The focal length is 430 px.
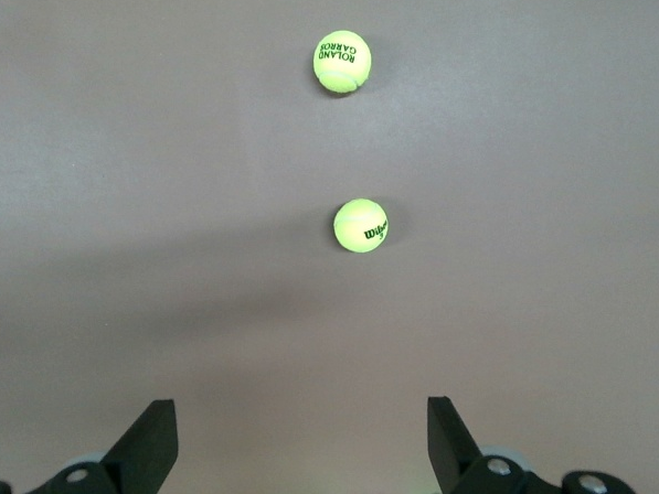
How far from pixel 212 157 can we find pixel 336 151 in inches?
6.40

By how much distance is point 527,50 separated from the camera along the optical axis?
526mm

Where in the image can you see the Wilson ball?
(361, 225)

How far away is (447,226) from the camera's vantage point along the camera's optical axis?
22.67 inches

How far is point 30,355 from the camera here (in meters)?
0.63

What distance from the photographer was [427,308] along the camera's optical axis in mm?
602

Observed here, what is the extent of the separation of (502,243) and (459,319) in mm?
122

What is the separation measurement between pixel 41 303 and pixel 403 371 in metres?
0.53

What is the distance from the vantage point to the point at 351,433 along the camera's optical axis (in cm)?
64.8

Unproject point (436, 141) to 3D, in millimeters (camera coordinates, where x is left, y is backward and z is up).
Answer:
(-139, -552, 136)

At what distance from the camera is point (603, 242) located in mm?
575

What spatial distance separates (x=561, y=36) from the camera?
0.52 metres

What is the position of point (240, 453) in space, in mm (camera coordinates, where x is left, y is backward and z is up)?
(139, -660, -323)

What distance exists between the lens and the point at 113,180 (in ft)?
1.87

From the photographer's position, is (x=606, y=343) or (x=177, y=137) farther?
(x=606, y=343)

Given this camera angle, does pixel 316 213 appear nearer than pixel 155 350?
Yes

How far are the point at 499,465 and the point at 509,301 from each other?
53.8cm
